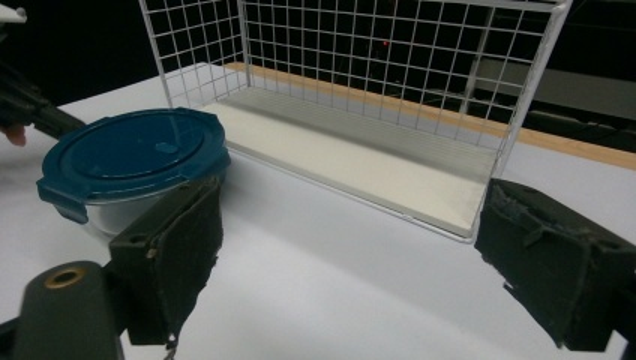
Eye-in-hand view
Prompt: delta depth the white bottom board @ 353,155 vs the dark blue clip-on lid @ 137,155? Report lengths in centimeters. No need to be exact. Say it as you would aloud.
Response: Eleven centimetres

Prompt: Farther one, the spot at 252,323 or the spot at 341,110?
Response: The spot at 341,110

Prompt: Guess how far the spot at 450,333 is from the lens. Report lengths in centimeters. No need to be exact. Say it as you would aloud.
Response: Twenty-two centimetres

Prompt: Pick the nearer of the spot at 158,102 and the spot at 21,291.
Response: The spot at 21,291

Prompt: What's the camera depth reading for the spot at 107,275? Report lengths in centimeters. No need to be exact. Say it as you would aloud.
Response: Six centimetres

